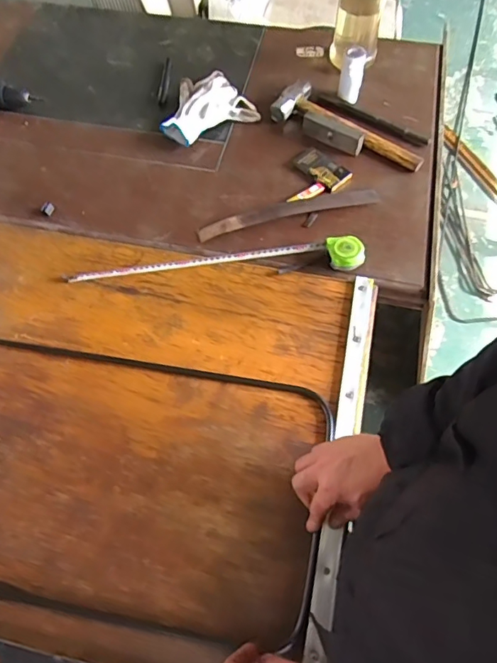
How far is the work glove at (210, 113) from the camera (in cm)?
99.7
